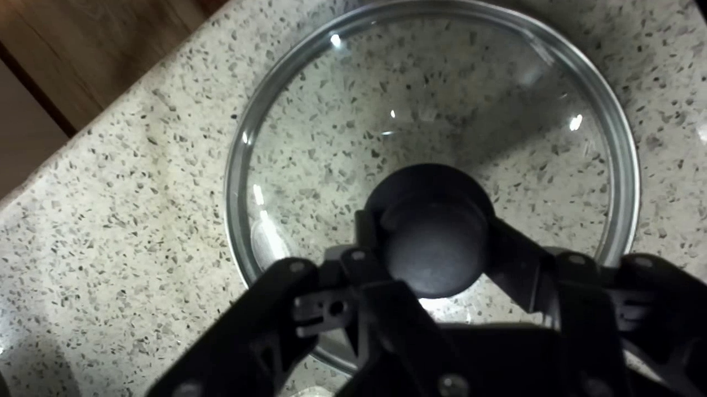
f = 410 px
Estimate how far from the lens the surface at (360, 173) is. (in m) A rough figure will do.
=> roughly 0.20 meters
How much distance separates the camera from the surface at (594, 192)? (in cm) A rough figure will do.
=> roughly 20 centimeters
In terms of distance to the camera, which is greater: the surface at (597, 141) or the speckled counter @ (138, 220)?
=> the speckled counter @ (138, 220)
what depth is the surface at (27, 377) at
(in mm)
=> roughly 248 millimeters
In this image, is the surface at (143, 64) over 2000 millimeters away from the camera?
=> no
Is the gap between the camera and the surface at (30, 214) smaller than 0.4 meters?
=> yes
